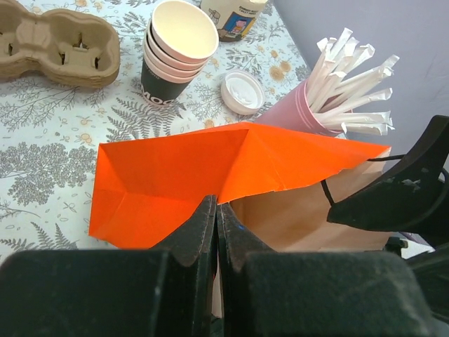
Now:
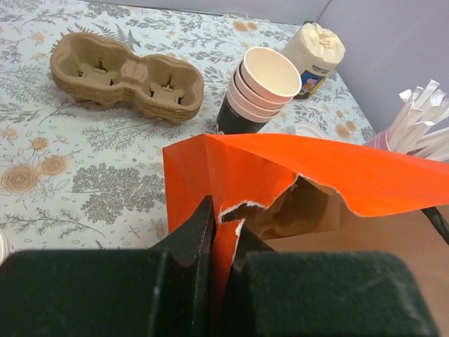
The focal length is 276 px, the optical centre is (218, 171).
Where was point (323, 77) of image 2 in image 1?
[253, 18]
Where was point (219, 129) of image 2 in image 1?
[145, 90]
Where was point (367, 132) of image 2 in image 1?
[301, 71]
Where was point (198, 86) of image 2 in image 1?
[112, 45]
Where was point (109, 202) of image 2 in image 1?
[38, 182]
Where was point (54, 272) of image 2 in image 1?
on the gripper
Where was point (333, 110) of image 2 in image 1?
[268, 51]
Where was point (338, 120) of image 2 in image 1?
[273, 61]
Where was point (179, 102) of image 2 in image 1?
[96, 65]
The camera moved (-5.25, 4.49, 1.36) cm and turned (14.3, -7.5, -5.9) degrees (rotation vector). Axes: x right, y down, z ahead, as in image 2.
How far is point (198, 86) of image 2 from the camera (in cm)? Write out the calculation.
In image 1: (112, 45)
Lens distortion: small
Without the rotation = (112, 45) rotated by (-14.3, 7.5, 5.9) degrees = (167, 117)
Disparity in x = 167 - 198 = -31 px
Pixels from centre = 167 - 218 = -51 px
Depth = (focal length × move right - pixels from centre × move ahead) / disparity = (276 × (-5.25) - (-51) × 1.36) / (-31) = (-1449 - (-69.36)) / (-31) = -1379.64 / (-31) = 44.5 cm
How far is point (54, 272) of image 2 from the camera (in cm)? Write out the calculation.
In image 1: it moves with the camera, so can't triangulate
Estimated depth ≈ 3.1 cm
